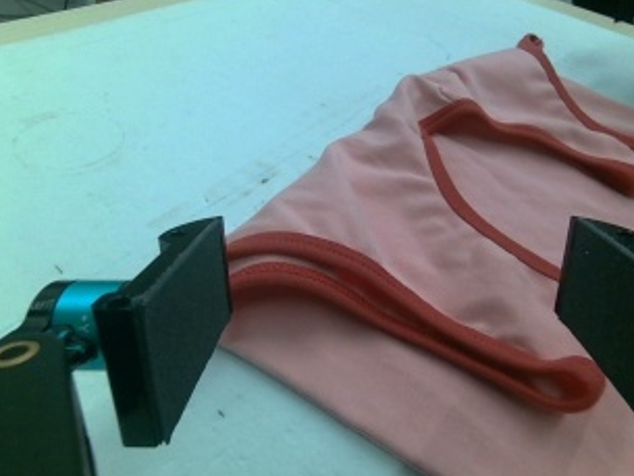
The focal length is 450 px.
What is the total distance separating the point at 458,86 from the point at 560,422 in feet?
0.64

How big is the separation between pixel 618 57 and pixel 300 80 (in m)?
0.31

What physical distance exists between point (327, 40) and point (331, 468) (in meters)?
0.32

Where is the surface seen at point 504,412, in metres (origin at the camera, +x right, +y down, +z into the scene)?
(0.064, 0.060, 0.149)

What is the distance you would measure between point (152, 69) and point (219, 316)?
0.25 m

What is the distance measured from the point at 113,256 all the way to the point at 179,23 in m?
0.24

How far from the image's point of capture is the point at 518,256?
7.86 inches

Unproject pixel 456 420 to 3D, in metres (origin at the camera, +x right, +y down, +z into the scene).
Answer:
(0.047, 0.061, 0.146)

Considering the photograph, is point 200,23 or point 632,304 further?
point 200,23

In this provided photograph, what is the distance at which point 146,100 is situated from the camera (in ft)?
0.89

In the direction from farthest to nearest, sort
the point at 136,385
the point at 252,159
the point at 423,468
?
the point at 252,159, the point at 423,468, the point at 136,385

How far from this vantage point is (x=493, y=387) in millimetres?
155

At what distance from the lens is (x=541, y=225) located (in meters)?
0.22

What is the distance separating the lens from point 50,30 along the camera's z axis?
0.33 meters

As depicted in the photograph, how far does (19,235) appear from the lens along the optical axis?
192mm

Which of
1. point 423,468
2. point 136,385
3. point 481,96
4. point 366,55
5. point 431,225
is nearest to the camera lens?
point 136,385

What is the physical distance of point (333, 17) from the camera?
0.40m

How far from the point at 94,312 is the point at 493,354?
135 millimetres

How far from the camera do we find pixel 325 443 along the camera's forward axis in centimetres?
14.0

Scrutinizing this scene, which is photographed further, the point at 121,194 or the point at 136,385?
the point at 121,194

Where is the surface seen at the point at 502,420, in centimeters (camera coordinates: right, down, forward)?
(6.3, 6.2, 14.7)

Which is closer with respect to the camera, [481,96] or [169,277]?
[169,277]

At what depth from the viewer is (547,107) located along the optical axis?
285 millimetres
